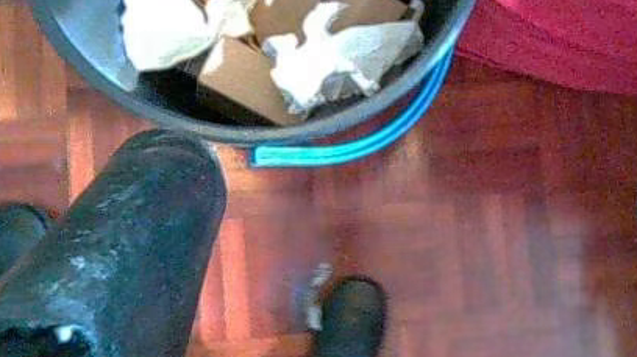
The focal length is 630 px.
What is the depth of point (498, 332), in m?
0.644
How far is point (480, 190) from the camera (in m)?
0.656
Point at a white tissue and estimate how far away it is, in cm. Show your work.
Position in the image: (336, 66)
Opposite edges: (272, 70), (417, 28)
Size in the image = √((417 − 272)² + (70 − 28)²) = 151 px
Physical size ≈ 11.3 cm
Depth = focal length × physical size / size in the image = 630 × 11.3 / 151 = 47.1 cm
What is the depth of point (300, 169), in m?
0.651
